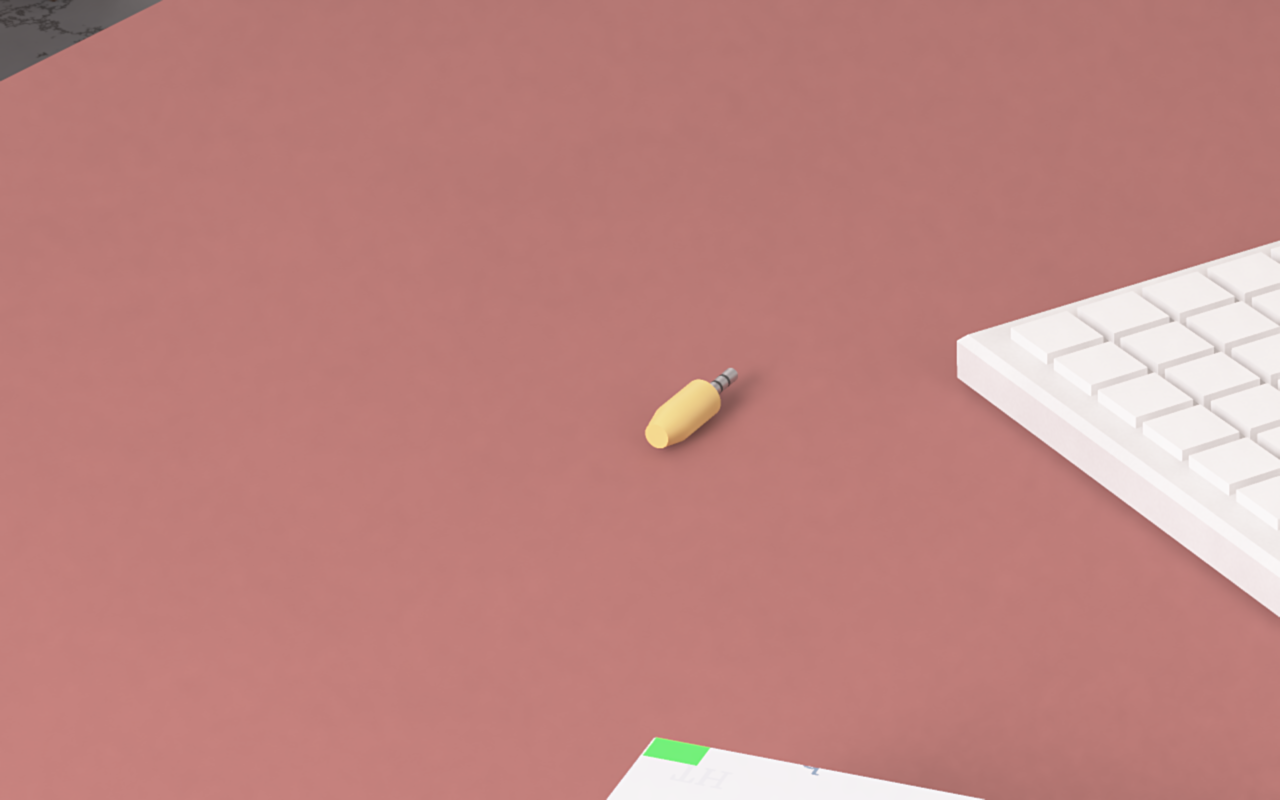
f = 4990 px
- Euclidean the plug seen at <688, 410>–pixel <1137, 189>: 0.174 metres.
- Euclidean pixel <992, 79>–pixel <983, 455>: 0.213 metres.
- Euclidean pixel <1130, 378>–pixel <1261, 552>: 0.084 metres.
